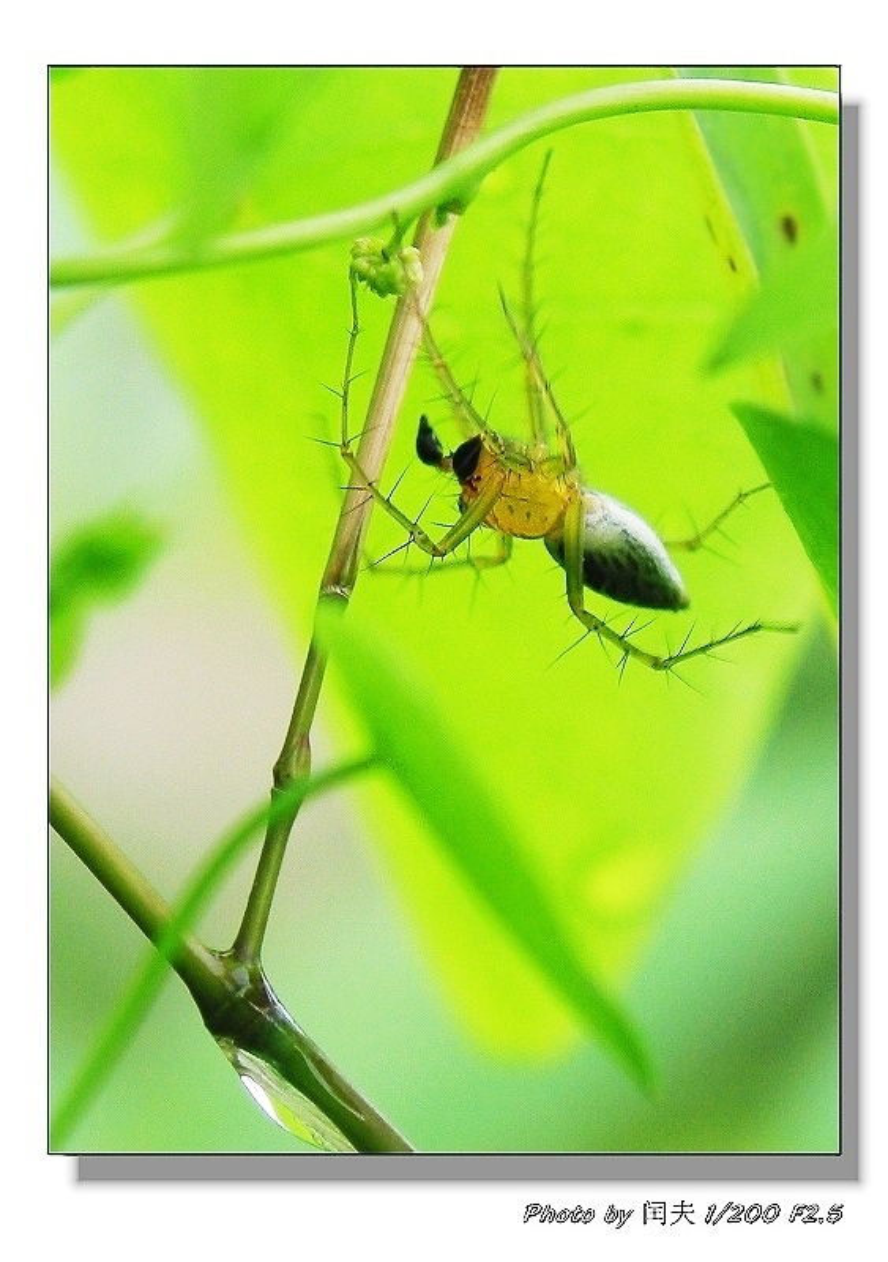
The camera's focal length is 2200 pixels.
distance the yellow spider at 549,499 and the blurred green leaf at 470,824
I need it in mm. Just the number. 14
